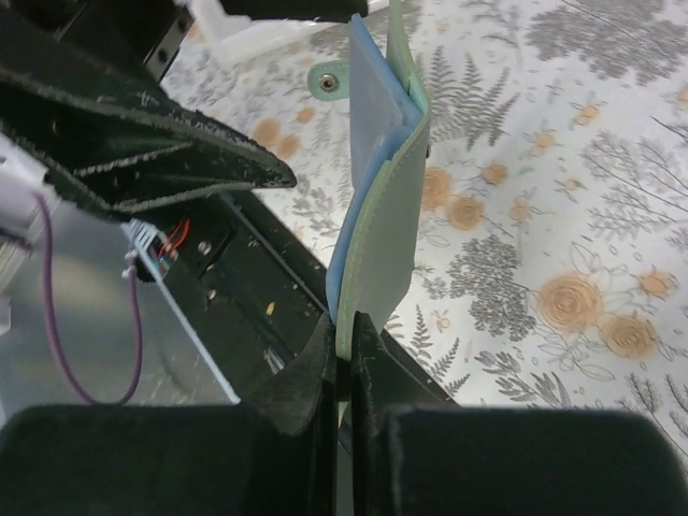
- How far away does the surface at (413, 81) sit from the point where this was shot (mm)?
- The surface at (413, 81) sits about 151 mm away.
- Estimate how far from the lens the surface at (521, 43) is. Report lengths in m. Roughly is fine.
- Estimated at 0.39 m.
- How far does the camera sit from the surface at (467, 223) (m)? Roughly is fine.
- Somewhere near 0.37 m.
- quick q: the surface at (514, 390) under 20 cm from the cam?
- no
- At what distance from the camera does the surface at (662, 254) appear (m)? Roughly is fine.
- Somewhere near 0.30 m.
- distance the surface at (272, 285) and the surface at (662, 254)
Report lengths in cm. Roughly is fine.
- The distance is about 32 cm.
